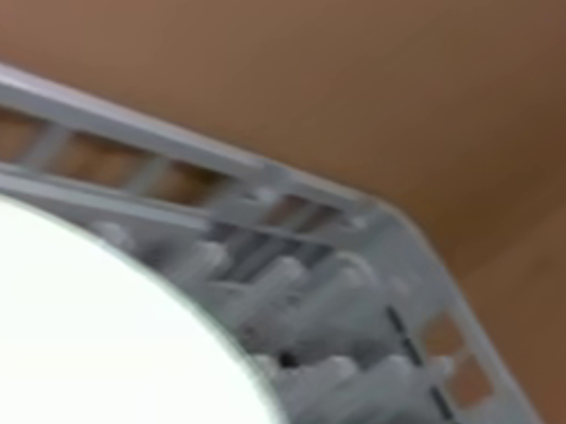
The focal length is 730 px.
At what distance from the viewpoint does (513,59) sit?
41.8 centimetres

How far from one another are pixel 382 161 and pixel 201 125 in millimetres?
137

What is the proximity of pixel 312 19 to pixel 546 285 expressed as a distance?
1.152 ft

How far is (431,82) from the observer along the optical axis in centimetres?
40.1

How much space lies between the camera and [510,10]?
38.1 cm

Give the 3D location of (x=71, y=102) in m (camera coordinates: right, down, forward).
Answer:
(-0.080, -0.041, 0.280)

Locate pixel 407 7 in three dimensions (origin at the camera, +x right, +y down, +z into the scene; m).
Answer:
(0.057, -0.093, 0.344)

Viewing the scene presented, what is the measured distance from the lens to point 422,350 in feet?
1.48

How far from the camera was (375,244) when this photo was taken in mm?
475

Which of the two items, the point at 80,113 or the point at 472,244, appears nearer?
the point at 80,113

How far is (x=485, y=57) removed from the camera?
0.40 m

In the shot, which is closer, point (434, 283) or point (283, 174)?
point (283, 174)

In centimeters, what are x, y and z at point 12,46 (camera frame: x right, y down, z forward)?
(-9.7, -5.9, 27.0)

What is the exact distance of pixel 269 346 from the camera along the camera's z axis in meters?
0.40

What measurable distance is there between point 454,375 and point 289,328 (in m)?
0.11

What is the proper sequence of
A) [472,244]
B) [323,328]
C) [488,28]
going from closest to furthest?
[488,28], [323,328], [472,244]

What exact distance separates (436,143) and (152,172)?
0.644 ft

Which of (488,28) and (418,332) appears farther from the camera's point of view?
(418,332)

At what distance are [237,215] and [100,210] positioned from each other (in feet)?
0.28

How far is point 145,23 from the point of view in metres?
0.29

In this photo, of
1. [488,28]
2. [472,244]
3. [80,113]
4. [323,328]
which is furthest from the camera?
[472,244]

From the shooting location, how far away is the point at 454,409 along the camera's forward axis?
435 millimetres

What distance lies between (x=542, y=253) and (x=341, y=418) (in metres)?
0.26
